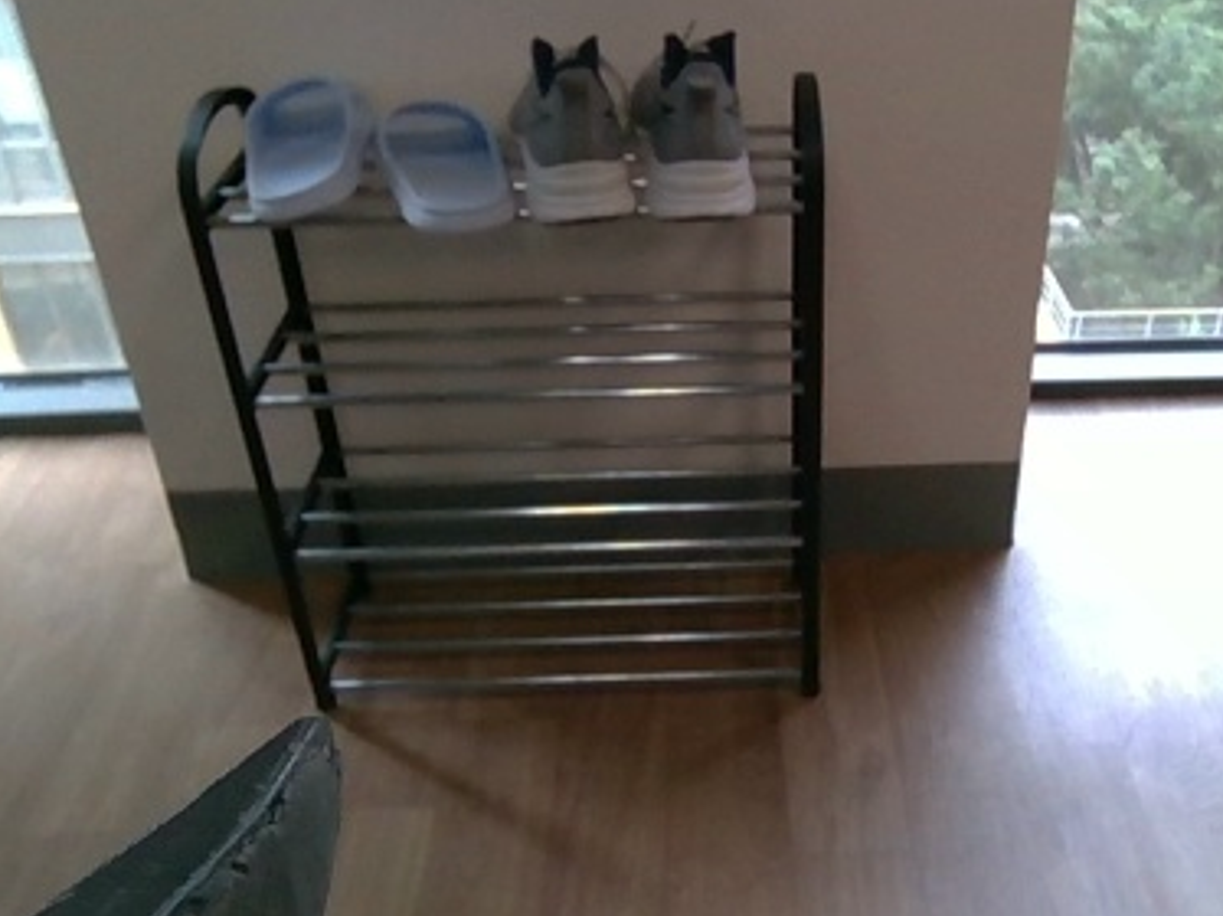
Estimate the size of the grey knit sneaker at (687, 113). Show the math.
Actual span ≈ 14.9 cm
Opposite edges: (678, 36), (701, 218)
Apparent span = √((701 - 678)² + (218 - 36)²) = 183 px
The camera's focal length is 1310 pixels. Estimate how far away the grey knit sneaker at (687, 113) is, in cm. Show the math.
Distance from the camera = focal length · actual span / apparent span = 1310 · 14.9 / 183 = 106.7 cm
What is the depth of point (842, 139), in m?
1.165
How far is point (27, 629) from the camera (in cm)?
131.0
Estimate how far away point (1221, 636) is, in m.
1.303
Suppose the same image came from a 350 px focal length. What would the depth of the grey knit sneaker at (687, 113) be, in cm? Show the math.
Distance from the camera = focal length · actual span / apparent span = 350 · 14.9 / 183 = 28.5 cm
